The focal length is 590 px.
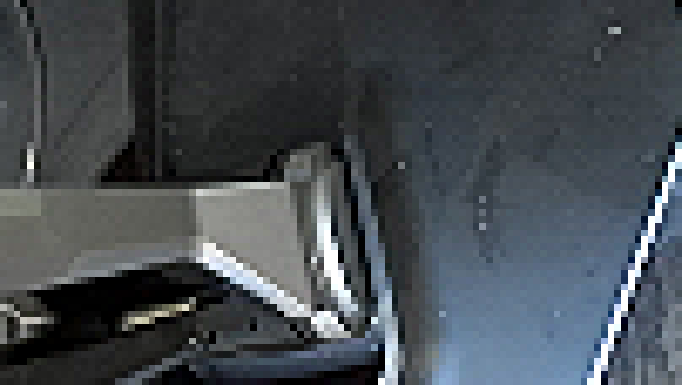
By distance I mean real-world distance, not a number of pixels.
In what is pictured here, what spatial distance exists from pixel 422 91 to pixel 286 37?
0.146 meters

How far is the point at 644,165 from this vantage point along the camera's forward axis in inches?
14.76

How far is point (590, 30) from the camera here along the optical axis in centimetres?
39.4

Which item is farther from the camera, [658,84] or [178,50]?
[178,50]

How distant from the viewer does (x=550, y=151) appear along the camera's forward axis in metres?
0.396

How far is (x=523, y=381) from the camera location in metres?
0.384

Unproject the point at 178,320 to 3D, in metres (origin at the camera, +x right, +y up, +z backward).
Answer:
(-0.072, -0.058, -0.273)

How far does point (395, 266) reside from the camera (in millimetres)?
414

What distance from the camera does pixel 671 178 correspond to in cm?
36.9

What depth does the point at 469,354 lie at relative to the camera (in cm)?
39.6

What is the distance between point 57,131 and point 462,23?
367 millimetres

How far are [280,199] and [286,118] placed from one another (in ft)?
0.590

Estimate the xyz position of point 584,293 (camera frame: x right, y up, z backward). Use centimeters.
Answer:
(15.9, -6.6, -37.9)

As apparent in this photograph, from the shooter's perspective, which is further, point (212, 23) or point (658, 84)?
point (212, 23)

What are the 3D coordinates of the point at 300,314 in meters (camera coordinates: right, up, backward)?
(-0.021, -0.067, -0.329)

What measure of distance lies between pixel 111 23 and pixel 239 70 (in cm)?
12.7

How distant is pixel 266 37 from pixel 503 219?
263mm

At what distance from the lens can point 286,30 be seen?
1.681 feet

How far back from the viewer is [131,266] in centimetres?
23.8

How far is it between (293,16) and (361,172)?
7.51 inches
